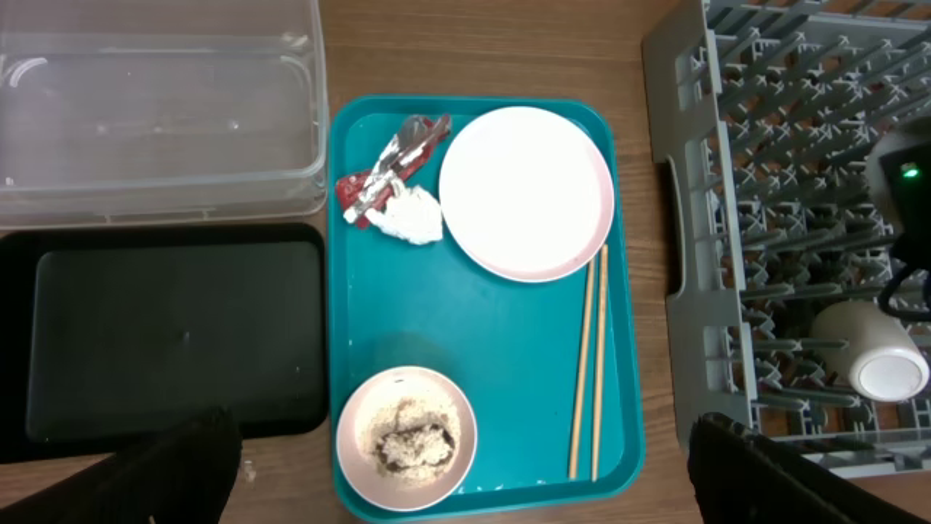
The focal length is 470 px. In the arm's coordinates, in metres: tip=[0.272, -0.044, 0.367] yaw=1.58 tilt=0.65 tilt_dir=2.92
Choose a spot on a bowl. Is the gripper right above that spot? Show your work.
Bowl: at (409, 380)
Where the gripper would land: (398, 366)
Offset right in the picture ≈ 0.011 m
Offset up in the picture ≈ -0.013 m
Picture right, in the arm's axes = (cos(yaw), sin(yaw)) = (cos(1.58), sin(1.58)) = (-0.009, 1.000)
Picture up, in the arm's axes = (-sin(yaw), cos(yaw)) = (-1.000, -0.009)
Move = offset right × picture right + offset up × picture up = 0.011 × (-0.009, 1.000) + (-0.013) × (-1.000, -0.009) = (0.013, 0.011) m
Target = tip + move = (0.272, -0.044) + (0.013, 0.011) = (0.285, -0.033) m
Length of the move = √(0.013² + 0.011²) = 0.017 m
Lined up (within 0.02 m)? 0.017 < 0.02, so yes
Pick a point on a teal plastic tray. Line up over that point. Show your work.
Teal plastic tray: at (425, 312)
Where the gripper would land: (398, 366)
Offset right in the picture ≈ 0.026 m
Offset up in the picture ≈ 0.052 m
Picture right, in the arm's axes = (cos(yaw), sin(yaw)) = (cos(1.58), sin(1.58)) = (-0.009, 1.000)
Picture up, in the arm's axes = (-sin(yaw), cos(yaw)) = (-1.000, -0.009)
Move = offset right × picture right + offset up × picture up = 0.026 × (-0.009, 1.000) + 0.052 × (-1.000, -0.009) = (-0.052, 0.026) m
Target = tip + move = (0.272, -0.044) + (-0.052, 0.026) = (0.220, -0.018) m
Length of the move = √((-0.052)² + 0.026²) = 0.058 m
Lined up already (within 0.02 m)? 0.058 ≥ 0.02, so no
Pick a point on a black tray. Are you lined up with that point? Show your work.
Black tray: at (163, 320)
Where the gripper would land: (398, 366)
Offset right in the picture ≈ -0.215 m
Offset up in the picture ≈ 0.038 m
Picture right, in the arm's axes = (cos(yaw), sin(yaw)) = (cos(1.58), sin(1.58)) = (-0.009, 1.000)
Picture up, in the arm's axes = (-sin(yaw), cos(yaw)) = (-1.000, -0.009)
Move = offset right × picture right + offset up × picture up = -0.215 × (-0.009, 1.000) + 0.038 × (-1.000, -0.009) = (-0.036, -0.215) m
Target = tip + move = (0.272, -0.044) + (-0.036, -0.215) = (0.236, -0.259) m
Length of the move = √((-0.036)² + (-0.215)²) = 0.218 m
Lined up (within 0.02 m)? 0.218 ≥ 0.02, so no
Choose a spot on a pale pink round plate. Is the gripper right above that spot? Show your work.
Pale pink round plate: at (525, 175)
Where the gripper would land: (398, 366)
Offset right in the picture ≈ 0.129 m
Offset up in the picture ≈ 0.199 m
Picture right, in the arm's axes = (cos(yaw), sin(yaw)) = (cos(1.58), sin(1.58)) = (-0.009, 1.000)
Picture up, in the arm's axes = (-sin(yaw), cos(yaw)) = (-1.000, -0.009)
Move = offset right × picture right + offset up × picture up = 0.129 × (-0.009, 1.000) + 0.199 × (-1.000, -0.009) = (-0.200, 0.127) m
Target = tip + move = (0.272, -0.044) + (-0.200, 0.127) = (0.072, 0.083) m
Length of the move = √((-0.200)² + 0.127²) = 0.237 m
Lined up (within 0.02 m)? 0.237 ≥ 0.02, so no
